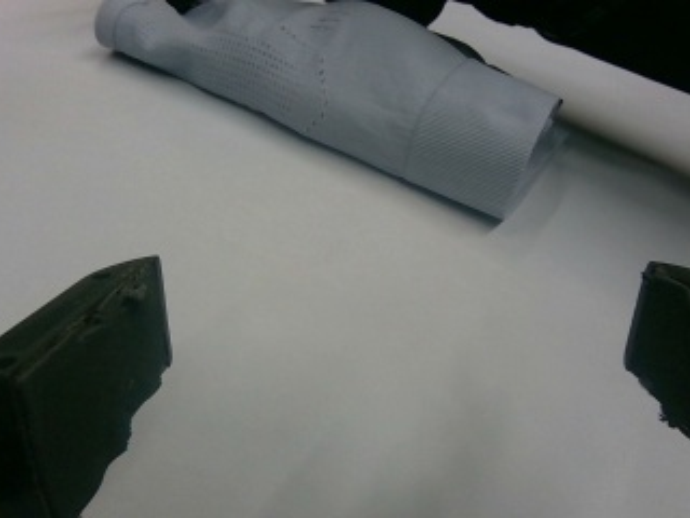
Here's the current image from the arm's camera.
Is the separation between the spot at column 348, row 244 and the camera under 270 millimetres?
yes
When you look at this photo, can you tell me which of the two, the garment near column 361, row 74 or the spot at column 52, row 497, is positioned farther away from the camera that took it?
the garment near column 361, row 74
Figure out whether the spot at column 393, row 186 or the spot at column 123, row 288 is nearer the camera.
the spot at column 123, row 288
